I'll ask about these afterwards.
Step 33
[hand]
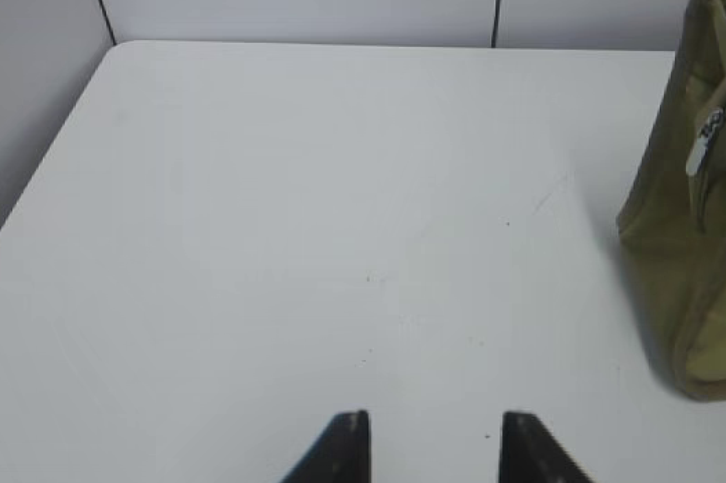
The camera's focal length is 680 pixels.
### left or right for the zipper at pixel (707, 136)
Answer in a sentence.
Pretty sure it's right.

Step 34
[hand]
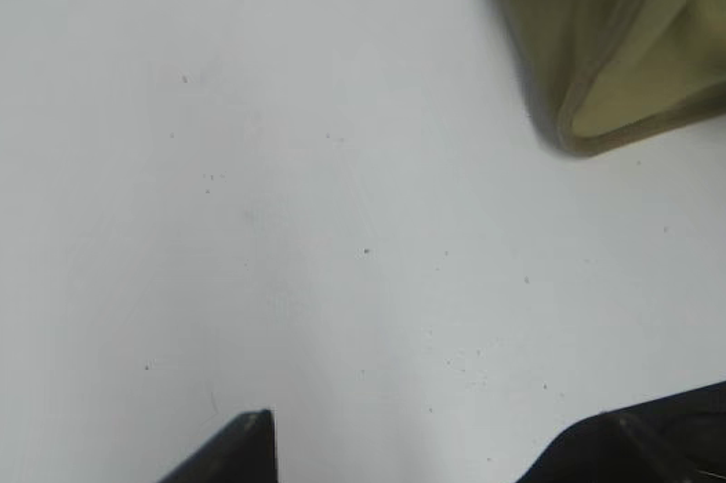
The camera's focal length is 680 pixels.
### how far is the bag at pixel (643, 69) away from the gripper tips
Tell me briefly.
Around 10.4 inches to the bag at pixel (643, 69).

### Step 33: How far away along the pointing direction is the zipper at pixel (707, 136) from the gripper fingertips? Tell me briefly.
Around 10.6 inches to go.

